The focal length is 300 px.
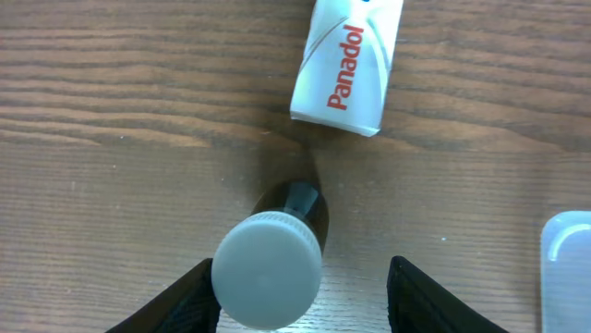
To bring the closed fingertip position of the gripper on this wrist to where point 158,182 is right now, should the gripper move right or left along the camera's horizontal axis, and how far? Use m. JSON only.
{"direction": "left", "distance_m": 0.091}

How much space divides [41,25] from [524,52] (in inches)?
12.96

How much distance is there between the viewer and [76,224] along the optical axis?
0.648 feet

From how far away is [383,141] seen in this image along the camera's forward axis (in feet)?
0.624

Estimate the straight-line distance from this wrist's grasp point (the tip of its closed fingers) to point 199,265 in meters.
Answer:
0.029

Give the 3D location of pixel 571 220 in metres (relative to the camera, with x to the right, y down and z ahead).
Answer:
(0.166, 0.032, 0.180)

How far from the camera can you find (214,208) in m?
0.193

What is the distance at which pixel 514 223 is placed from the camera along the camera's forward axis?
0.597 feet

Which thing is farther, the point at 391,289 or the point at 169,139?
the point at 169,139

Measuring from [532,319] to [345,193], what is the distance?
133 mm

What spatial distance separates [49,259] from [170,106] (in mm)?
129

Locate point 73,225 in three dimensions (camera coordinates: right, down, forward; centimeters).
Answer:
(-15.0, 3.9, 19.8)

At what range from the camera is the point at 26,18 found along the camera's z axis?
0.695ft

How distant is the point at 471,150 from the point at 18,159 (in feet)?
0.987

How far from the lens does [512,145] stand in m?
0.185

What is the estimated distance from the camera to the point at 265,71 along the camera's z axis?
0.651 feet

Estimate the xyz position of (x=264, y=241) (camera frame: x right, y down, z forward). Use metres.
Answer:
(-0.009, 0.019, 0.078)

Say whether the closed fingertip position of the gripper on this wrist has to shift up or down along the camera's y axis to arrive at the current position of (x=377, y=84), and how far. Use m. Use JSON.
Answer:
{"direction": "up", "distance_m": 0.079}

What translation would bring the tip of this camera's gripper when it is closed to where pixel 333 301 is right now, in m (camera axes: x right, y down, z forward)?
(0.023, 0.049, 0.089)

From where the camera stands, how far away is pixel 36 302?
0.640 feet

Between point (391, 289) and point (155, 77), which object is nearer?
point (391, 289)

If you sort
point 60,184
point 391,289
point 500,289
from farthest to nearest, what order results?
point 60,184
point 500,289
point 391,289

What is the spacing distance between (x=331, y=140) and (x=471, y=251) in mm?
109

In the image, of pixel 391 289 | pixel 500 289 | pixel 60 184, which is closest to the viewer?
pixel 391 289

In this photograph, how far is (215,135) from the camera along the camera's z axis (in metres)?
0.197

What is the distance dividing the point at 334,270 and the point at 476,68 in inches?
6.17
